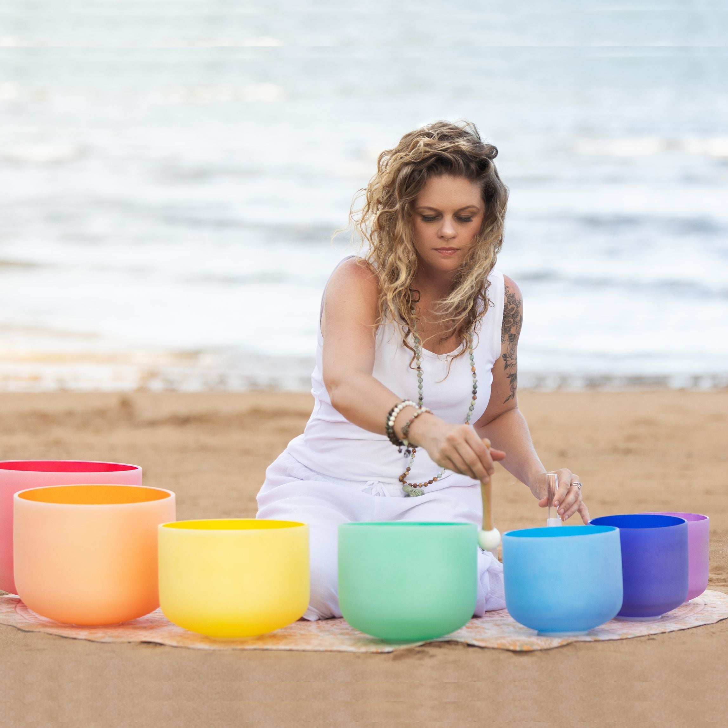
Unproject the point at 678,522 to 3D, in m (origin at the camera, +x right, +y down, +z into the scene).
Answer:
(0.85, 0.43, 5.17)

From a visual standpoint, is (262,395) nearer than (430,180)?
No

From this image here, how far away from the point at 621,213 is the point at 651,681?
28.9 metres

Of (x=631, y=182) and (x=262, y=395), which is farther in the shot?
(x=631, y=182)

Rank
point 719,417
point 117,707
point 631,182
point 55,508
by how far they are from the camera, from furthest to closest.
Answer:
point 631,182 → point 719,417 → point 55,508 → point 117,707

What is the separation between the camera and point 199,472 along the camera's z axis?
34.0ft

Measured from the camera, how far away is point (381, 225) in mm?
5453

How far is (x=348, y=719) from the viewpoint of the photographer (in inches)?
147

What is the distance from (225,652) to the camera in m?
4.36

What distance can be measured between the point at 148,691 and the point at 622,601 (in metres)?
1.46

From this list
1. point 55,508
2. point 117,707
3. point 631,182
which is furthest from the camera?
point 631,182

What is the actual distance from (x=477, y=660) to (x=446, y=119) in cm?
207

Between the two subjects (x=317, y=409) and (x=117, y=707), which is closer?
(x=117, y=707)

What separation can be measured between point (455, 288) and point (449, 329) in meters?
0.13

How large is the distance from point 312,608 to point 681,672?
4.18 ft

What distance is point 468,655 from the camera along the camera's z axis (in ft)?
14.3

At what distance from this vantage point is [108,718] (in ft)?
12.2

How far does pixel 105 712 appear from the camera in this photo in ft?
12.3

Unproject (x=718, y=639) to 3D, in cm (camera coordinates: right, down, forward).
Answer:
(87, 67, 469)

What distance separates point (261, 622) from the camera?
437 cm

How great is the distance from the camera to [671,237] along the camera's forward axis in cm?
3016

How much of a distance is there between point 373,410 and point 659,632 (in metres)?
0.92

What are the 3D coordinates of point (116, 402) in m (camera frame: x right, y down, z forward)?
(-1.86, 0.29, 14.37)
